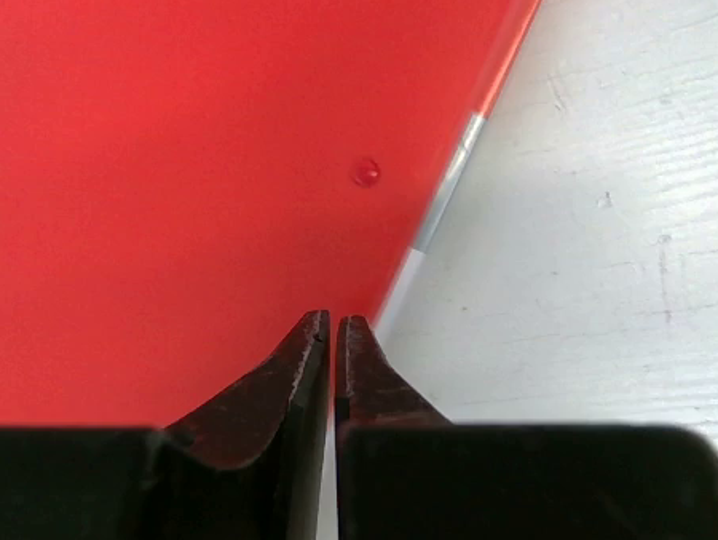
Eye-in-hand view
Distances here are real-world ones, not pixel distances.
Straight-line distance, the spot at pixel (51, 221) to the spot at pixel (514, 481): 23.4 centimeters.
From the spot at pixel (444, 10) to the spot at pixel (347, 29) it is 2.9 centimeters.
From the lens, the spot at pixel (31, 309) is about 23.5 centimeters away.
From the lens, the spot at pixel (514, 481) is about 3.2 centimeters away.
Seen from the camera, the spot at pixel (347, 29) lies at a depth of 18.4 centimeters.
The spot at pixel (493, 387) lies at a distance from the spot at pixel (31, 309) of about 17.2 centimeters.
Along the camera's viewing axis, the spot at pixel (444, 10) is 17.4 centimeters out.
